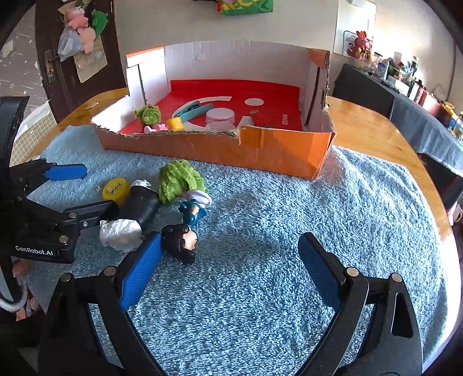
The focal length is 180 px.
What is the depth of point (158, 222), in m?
0.13
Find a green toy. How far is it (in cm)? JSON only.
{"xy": [179, 178], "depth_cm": 13.3}
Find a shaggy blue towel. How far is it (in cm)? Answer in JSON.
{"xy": [246, 310], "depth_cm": 8.9}
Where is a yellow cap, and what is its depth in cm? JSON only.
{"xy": [116, 189], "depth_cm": 14.1}
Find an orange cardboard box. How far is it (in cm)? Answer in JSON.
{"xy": [291, 141], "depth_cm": 12.3}
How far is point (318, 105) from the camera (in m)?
0.18
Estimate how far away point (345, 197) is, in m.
0.14
